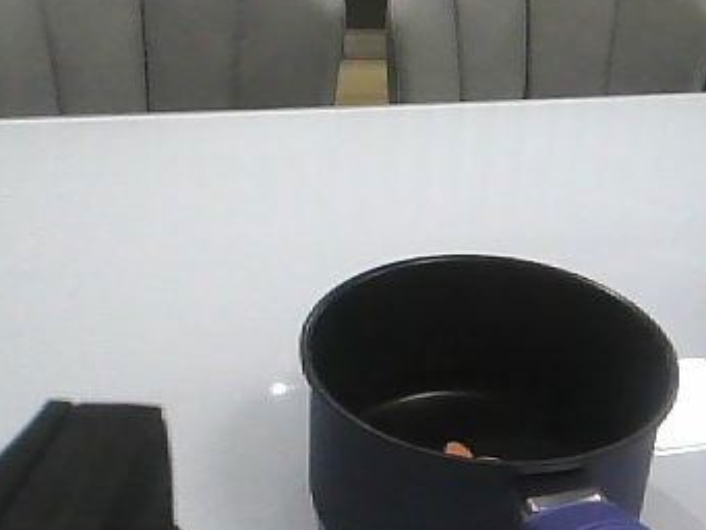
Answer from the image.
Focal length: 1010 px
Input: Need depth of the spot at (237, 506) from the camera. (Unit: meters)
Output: 0.487
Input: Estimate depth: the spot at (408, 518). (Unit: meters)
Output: 0.412
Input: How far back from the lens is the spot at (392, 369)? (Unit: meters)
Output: 0.543
